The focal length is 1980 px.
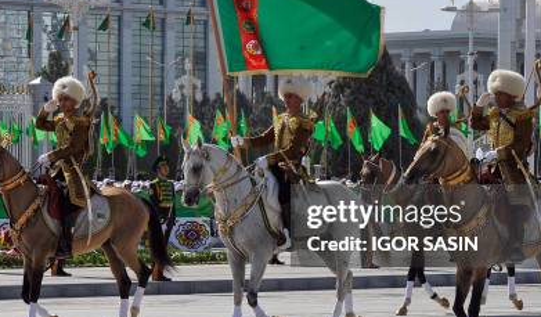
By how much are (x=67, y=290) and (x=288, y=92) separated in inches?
348

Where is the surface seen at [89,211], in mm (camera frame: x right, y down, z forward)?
(-1849, 537, 20211)

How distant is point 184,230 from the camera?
3807 centimetres

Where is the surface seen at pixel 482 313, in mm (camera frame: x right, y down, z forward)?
(2452, 1796, 23094)

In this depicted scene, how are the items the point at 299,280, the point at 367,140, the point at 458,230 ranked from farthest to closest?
1. the point at 367,140
2. the point at 299,280
3. the point at 458,230

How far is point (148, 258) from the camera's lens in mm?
32564

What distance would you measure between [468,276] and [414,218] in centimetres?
277

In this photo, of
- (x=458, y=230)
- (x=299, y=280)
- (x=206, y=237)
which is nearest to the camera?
(x=458, y=230)

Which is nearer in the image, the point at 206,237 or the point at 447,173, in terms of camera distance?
the point at 447,173

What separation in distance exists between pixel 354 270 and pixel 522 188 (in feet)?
46.7

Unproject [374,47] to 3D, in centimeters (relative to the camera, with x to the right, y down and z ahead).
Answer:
(105, -112, 2008)

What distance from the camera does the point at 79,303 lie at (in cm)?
2552

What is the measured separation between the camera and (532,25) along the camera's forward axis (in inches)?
1331

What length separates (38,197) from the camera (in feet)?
65.6

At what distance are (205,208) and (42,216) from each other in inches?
821

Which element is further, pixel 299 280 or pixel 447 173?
pixel 299 280

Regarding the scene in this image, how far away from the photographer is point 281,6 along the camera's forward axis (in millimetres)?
20453

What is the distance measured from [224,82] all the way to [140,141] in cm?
4154

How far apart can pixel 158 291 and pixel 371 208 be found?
19.1ft

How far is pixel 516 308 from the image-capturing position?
77.9 ft

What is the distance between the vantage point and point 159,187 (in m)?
30.7

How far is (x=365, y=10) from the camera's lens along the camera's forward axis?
2010 cm

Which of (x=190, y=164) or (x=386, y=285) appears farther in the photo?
(x=386, y=285)
